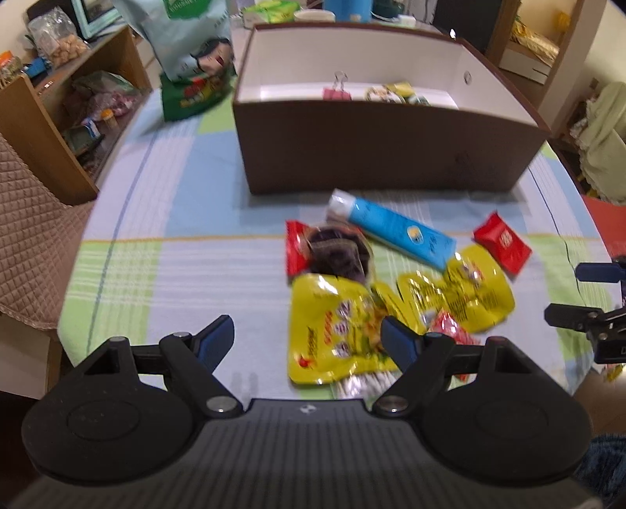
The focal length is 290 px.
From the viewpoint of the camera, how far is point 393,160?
0.27 meters

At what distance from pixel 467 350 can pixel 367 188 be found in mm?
247

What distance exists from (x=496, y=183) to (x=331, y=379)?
0.30 meters

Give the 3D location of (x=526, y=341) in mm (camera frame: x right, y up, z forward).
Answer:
(229, -96, 229)

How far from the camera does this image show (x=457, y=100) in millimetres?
408

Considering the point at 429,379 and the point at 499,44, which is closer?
the point at 429,379

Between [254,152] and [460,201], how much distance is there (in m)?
0.24

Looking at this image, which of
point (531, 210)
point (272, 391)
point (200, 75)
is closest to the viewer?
point (272, 391)

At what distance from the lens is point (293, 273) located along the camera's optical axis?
24.8 cm

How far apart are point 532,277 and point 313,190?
0.28 meters

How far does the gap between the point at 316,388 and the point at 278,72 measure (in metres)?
0.44

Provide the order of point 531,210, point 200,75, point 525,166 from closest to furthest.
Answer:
1. point 525,166
2. point 531,210
3. point 200,75

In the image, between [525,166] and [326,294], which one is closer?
[326,294]

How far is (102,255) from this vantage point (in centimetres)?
27.6

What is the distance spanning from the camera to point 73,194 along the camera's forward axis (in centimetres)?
72.8

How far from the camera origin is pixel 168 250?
0.914ft

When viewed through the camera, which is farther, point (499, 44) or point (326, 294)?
point (499, 44)

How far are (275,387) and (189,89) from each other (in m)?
0.39

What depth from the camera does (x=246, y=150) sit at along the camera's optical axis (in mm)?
251

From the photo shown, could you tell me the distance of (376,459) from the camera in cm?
4.3

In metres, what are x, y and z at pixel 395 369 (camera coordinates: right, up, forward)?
(0.069, -0.094, 0.208)

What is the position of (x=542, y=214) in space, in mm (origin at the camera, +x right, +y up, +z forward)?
(330, 49, 308)

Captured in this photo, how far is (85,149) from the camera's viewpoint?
27.59 inches
